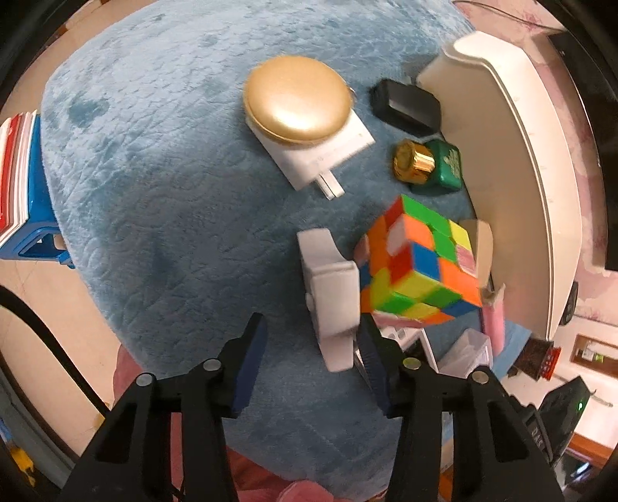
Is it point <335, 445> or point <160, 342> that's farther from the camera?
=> I'd go with point <335, 445>.
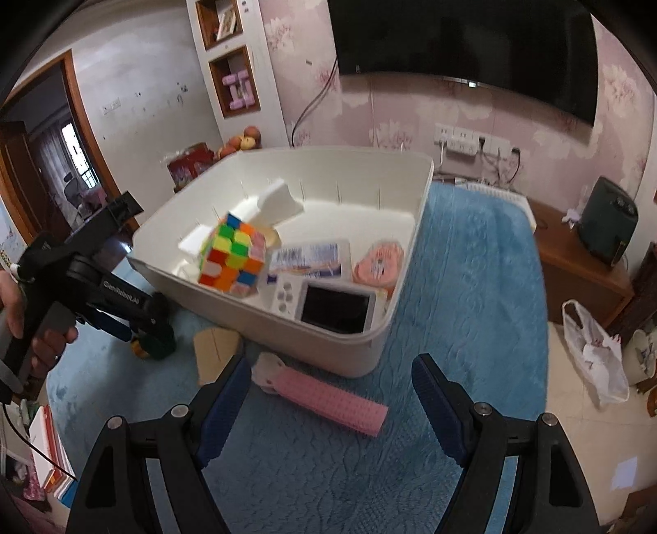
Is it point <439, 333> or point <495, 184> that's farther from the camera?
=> I'd go with point <495, 184>.
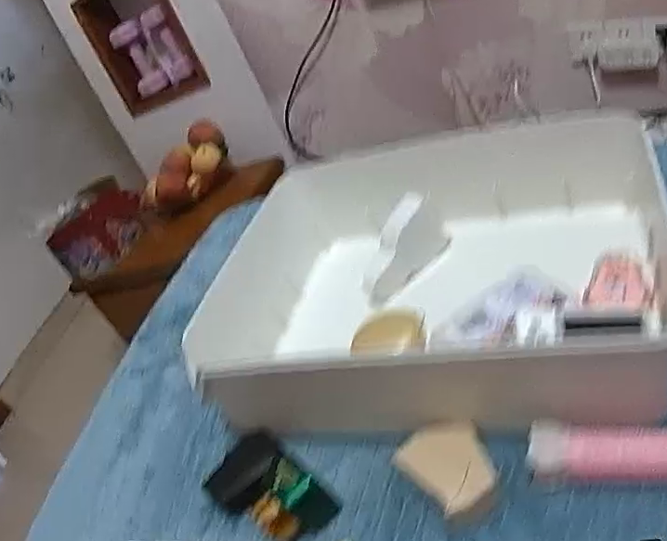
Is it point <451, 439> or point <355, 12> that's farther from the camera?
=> I'd go with point <355, 12>.
